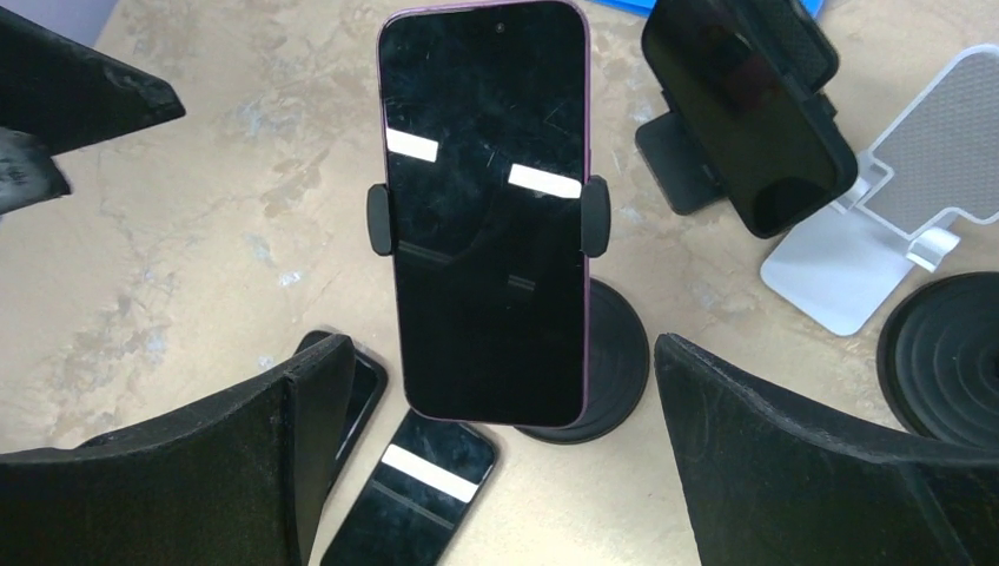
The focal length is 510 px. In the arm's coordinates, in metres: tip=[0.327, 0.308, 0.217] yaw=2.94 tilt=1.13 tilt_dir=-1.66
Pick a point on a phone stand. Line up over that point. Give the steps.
Phone stand: at (613, 353)
Spot straight below the gripper: (527, 355)
Gap right in the picture ≈ 0.023 m
Gap up in the picture ≈ 0.016 m
Picture right, in the arm's axes = (cos(yaw), sin(yaw)) = (cos(2.94), sin(2.94)) = (-0.980, 0.200)
Picture up, in the arm's axes = (-sin(yaw), cos(yaw)) = (-0.200, -0.980)
Move = gap right · picture right + gap up · picture up = 0.023 · (-0.980, 0.200) + 0.016 · (-0.200, -0.980) = (-0.026, -0.011) m
Goal = tip + move = (0.327, 0.308) + (-0.026, -0.011) = (0.301, 0.297) m
Distance to move = √((-0.026)² + (-0.011)²) = 0.028 m
Lined up to begin with (within 0.02 m)? 0.028 ≥ 0.02, so no
